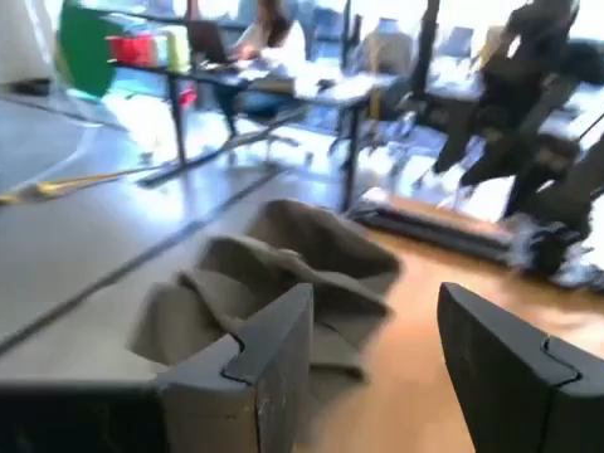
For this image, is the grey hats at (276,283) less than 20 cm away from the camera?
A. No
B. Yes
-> A
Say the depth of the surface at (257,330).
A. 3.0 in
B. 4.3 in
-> A
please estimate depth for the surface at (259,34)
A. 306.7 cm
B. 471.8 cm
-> A
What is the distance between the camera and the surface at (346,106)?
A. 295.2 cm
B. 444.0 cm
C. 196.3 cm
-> C
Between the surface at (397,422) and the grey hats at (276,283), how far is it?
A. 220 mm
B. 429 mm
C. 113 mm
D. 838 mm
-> A
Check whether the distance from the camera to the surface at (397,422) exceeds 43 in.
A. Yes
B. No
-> B
